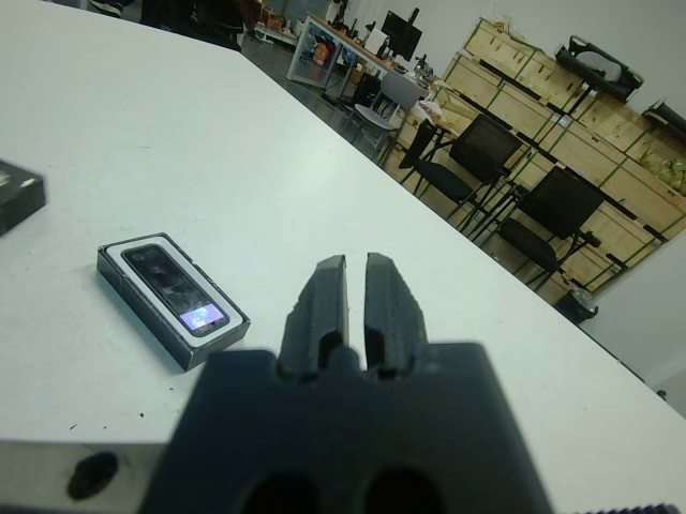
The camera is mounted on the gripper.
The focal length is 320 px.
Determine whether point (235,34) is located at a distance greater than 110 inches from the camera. no
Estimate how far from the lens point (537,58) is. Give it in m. About 2.347 metres from the camera.
